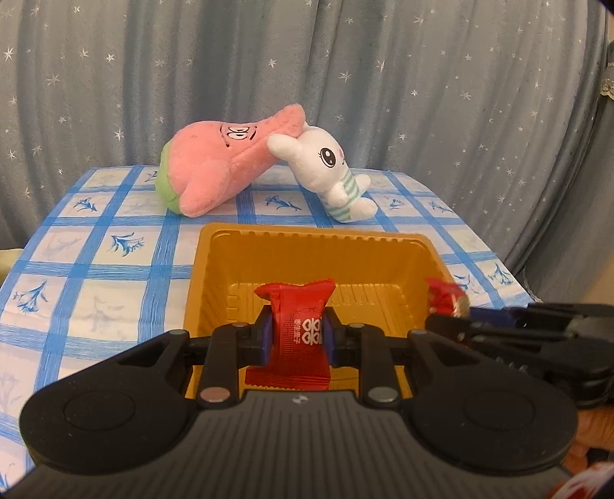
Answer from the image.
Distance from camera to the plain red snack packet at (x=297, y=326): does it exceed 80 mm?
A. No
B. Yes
B
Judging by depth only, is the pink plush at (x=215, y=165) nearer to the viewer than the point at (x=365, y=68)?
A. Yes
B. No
A
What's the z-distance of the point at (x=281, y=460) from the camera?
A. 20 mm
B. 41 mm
B
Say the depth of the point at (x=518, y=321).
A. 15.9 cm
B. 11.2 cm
A
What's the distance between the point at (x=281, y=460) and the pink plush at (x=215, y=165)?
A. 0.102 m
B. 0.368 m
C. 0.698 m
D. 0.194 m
B
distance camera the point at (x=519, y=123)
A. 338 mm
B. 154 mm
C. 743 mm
C
